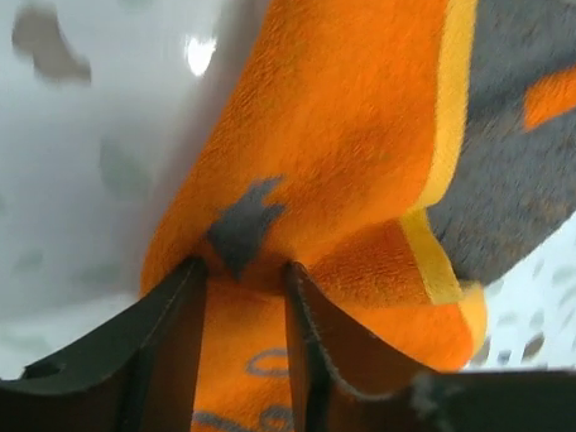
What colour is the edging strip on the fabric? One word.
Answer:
Yellow
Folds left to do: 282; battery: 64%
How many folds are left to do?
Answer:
There are 282 folds left to do.
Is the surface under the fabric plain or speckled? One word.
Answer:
Speckled
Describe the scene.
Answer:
Two dark gripper fingers reach in from the bottom of the view towards a folded orange fabric item with yellow edging and dark grey parts. The fabric lies on a pale, speckled surface. The picture is somewhat blurry, with a bright reflection near the top.
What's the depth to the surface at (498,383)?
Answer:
0.035 m
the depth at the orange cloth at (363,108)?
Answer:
0.134 m
